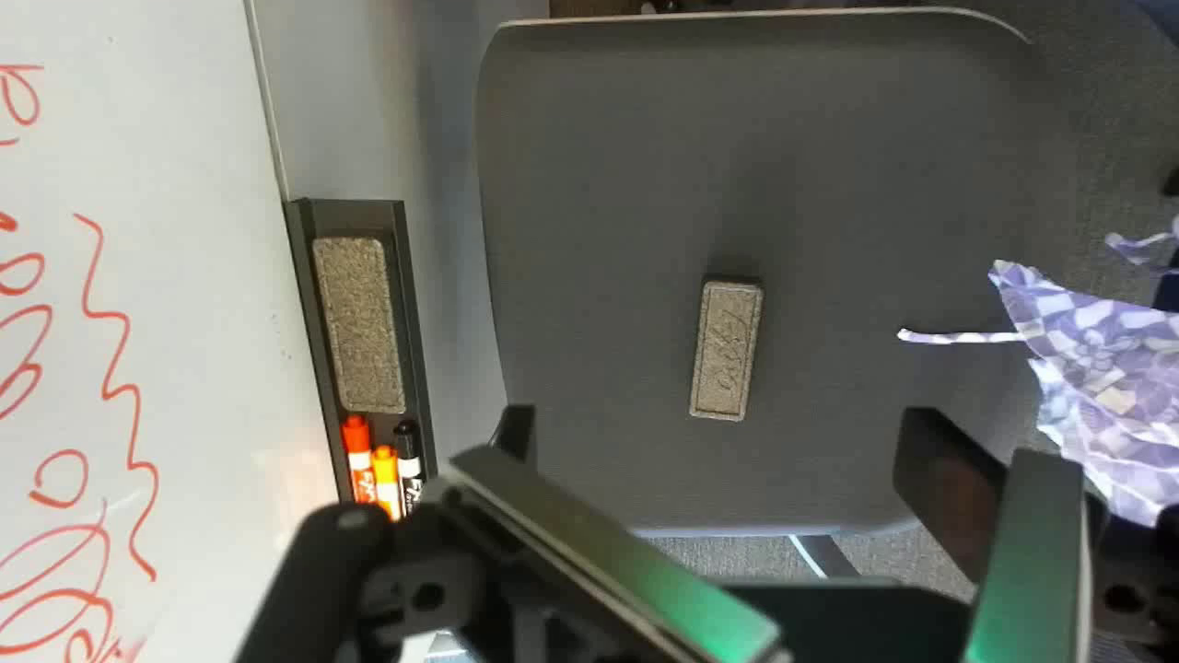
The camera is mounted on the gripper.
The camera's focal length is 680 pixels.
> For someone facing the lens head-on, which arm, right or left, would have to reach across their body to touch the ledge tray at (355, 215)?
left
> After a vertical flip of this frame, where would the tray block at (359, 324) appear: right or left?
left
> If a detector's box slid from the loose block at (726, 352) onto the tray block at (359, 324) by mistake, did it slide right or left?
left
